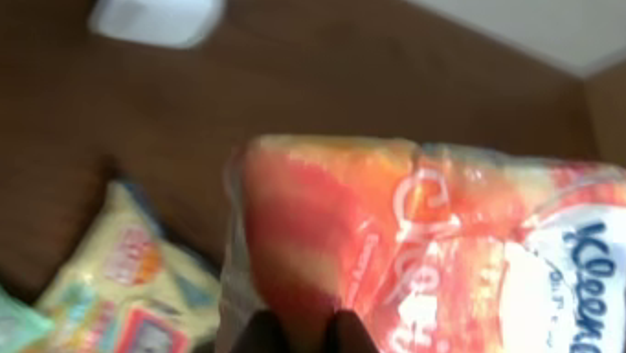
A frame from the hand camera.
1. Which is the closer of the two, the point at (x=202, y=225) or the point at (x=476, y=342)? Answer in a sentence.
In the comparison between the point at (x=202, y=225) and the point at (x=476, y=342), the closer to the camera is the point at (x=476, y=342).
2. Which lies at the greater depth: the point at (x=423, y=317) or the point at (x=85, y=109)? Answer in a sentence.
Of the pair the point at (x=423, y=317) and the point at (x=85, y=109), the one farther out is the point at (x=85, y=109).
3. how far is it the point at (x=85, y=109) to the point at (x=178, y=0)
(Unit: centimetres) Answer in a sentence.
The distance of the point at (x=85, y=109) from the point at (x=178, y=0) is about 10.6 cm.
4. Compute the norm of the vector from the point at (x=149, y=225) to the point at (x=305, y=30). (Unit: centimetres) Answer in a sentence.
A string stretched from the point at (x=149, y=225) to the point at (x=305, y=30) would measure 29.9 cm.
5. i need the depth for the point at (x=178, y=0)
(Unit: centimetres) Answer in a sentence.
The distance between the lens and the point at (x=178, y=0) is 43.5 cm.
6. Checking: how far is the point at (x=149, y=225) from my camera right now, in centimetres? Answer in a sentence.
From the lens, the point at (x=149, y=225) is about 38.8 cm away.
